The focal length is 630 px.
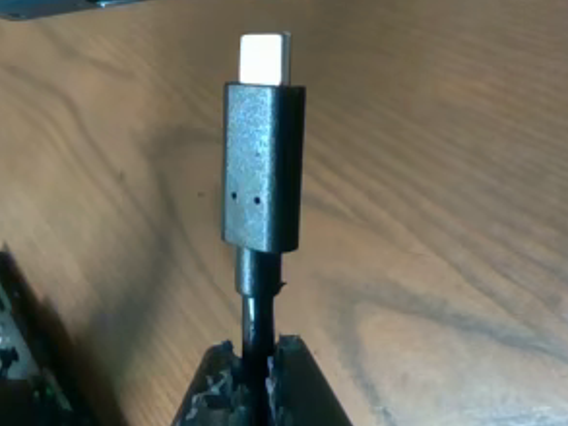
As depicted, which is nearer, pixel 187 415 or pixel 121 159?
pixel 187 415

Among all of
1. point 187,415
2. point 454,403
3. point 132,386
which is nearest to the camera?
point 187,415

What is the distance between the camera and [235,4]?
421 millimetres

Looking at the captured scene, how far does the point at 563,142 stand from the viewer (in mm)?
258

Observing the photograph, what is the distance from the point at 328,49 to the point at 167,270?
6.70 inches

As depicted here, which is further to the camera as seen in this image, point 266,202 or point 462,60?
point 462,60

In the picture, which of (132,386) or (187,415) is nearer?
(187,415)

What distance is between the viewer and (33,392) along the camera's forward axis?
406mm

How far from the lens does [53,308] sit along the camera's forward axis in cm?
48.2

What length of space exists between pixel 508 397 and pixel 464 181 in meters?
0.09

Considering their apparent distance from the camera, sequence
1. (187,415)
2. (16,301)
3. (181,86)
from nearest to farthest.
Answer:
1. (187,415)
2. (181,86)
3. (16,301)

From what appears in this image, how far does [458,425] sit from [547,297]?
0.203 feet

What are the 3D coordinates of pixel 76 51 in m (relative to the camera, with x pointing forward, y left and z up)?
(0.560, 0.192, 0.150)

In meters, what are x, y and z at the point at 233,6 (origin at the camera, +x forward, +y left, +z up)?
(0.420, 0.035, 0.142)

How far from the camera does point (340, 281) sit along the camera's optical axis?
0.31 m

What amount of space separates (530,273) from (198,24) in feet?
0.96

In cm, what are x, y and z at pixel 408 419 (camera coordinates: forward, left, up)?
(27.6, -5.1, -8.6)

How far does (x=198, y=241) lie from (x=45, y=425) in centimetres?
15.1

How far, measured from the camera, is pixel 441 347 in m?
0.27

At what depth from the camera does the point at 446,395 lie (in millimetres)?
267

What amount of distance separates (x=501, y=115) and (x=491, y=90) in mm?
14

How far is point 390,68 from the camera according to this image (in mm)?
323

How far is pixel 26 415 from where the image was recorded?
390 mm
